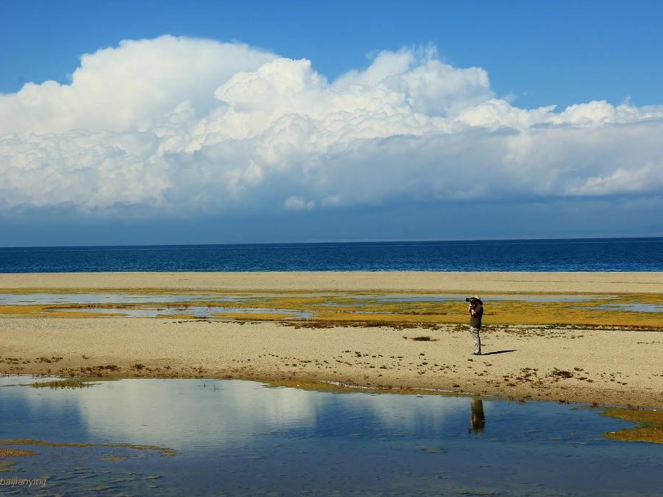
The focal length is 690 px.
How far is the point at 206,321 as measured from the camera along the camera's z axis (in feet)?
152

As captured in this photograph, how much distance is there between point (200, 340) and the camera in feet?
124

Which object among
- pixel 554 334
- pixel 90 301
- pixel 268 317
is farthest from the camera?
pixel 90 301

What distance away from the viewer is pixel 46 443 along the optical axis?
19.2 m

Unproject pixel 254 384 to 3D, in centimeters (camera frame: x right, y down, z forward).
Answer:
(-306, 545, 2755)

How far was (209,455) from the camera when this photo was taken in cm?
1833

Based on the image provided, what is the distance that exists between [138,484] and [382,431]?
755 centimetres

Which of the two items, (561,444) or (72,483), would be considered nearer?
(72,483)

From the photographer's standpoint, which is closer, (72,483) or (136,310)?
(72,483)

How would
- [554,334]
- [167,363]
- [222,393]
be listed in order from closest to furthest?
[222,393] < [167,363] < [554,334]

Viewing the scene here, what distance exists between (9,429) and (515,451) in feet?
48.4

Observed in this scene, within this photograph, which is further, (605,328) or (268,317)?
(268,317)

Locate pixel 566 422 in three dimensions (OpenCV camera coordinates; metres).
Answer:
(7.33, 5.43, 21.26)

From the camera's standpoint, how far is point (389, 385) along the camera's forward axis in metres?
26.8

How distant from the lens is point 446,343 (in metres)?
35.5

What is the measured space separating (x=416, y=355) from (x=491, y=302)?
31.6 meters

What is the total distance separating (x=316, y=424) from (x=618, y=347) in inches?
760

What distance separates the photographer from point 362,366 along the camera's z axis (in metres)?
30.0

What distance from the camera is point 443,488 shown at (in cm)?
1571

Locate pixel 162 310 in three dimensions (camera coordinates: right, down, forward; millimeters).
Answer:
(-13724, 5070, 56017)

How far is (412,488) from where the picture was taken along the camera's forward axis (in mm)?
15726

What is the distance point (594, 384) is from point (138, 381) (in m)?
18.1

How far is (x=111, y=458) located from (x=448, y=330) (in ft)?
85.3
